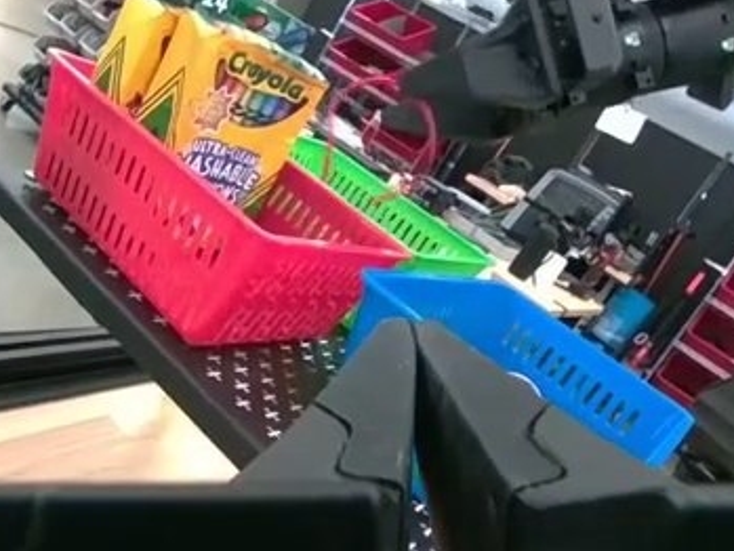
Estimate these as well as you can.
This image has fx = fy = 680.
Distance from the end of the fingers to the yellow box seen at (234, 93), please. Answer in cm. 20.6 centimetres
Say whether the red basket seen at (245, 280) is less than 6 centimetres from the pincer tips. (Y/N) N
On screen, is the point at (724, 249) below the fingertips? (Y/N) N
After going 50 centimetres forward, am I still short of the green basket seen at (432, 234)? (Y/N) N
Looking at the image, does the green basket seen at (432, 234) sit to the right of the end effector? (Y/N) Y
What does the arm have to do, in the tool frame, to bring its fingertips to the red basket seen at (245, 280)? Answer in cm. left 4.7 centimetres, down 3.8 centimetres, forward 11.8 centimetres
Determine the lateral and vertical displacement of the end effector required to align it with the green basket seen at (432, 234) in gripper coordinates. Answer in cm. right 4.0 centimetres, down 9.0 centimetres
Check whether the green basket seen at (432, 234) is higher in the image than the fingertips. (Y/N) Y
